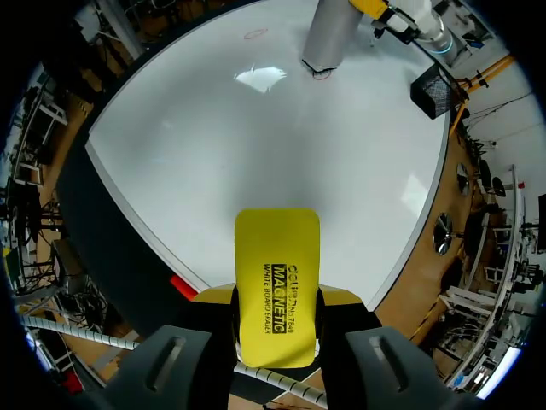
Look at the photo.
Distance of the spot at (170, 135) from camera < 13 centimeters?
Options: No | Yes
No
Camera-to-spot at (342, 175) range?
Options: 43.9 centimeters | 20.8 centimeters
20.8 centimeters
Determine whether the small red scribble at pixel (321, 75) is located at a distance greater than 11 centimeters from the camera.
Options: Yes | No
Yes
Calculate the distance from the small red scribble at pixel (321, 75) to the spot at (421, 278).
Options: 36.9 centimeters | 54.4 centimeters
36.9 centimeters
